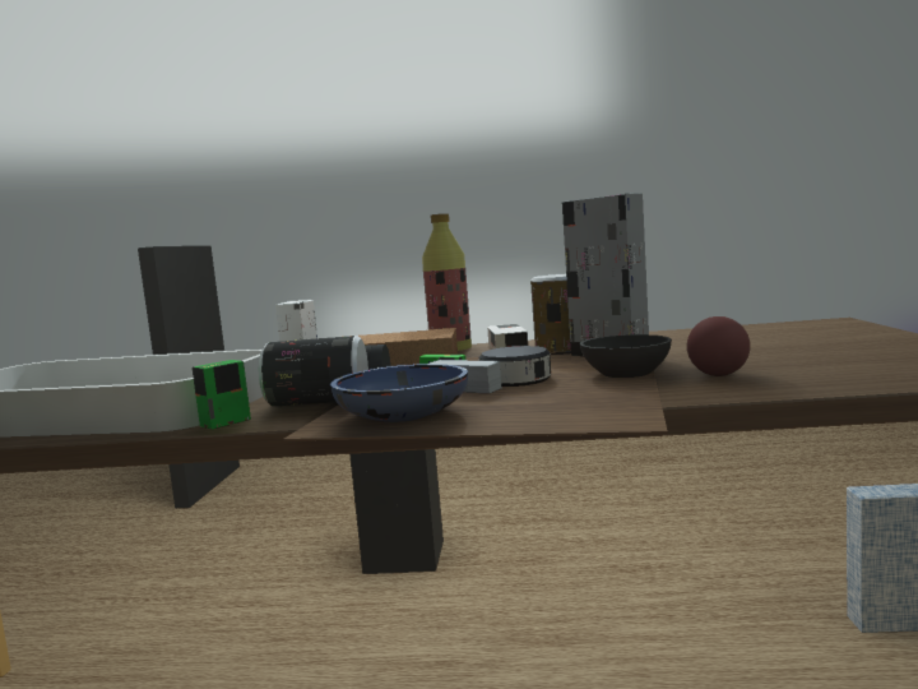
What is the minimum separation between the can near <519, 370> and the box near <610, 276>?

5 in

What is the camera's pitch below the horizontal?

8°

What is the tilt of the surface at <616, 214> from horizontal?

90°

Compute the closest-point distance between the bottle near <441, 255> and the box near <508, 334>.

1 in

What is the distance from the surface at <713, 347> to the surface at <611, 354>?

4 in

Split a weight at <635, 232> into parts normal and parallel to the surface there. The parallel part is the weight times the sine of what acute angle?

90°

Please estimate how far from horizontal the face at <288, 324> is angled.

90°

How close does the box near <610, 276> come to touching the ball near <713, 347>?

4 in

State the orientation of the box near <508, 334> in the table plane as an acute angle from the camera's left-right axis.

86°

